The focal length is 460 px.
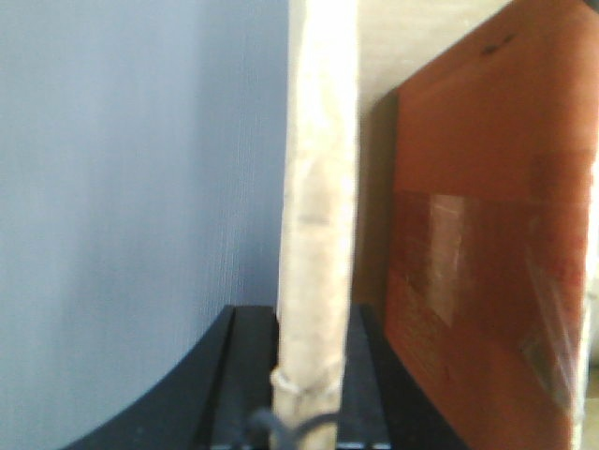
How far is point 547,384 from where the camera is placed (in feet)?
0.360

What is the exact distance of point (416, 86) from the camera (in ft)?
0.630

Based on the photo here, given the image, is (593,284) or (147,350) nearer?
(593,284)

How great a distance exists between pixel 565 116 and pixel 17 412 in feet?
1.177

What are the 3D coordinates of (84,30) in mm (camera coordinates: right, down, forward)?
(-161, -138, 368)

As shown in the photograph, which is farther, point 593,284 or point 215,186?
point 215,186

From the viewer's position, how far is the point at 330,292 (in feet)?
0.258

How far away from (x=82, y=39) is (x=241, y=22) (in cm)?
12.6

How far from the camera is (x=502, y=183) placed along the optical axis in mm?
128

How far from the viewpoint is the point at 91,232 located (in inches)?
13.60

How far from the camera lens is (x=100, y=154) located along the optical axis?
35.6 centimetres

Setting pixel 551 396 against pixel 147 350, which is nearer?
pixel 551 396

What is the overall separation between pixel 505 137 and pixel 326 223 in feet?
0.250

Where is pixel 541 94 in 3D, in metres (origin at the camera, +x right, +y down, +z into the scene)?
(0.061, -0.027, 0.113)

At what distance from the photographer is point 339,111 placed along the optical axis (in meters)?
0.078

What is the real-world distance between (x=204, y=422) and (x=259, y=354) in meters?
0.021

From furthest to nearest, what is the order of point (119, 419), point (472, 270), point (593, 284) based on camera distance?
point (472, 270) > point (593, 284) > point (119, 419)

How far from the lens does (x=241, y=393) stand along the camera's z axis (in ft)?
0.270

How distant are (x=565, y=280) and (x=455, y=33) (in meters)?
0.150

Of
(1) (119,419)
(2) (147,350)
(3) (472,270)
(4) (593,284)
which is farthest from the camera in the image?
(2) (147,350)

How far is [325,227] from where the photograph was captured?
0.255ft

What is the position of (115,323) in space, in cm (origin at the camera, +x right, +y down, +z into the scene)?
(-12.5, 8.6, 33.7)

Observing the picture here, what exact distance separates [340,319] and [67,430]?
0.317 metres
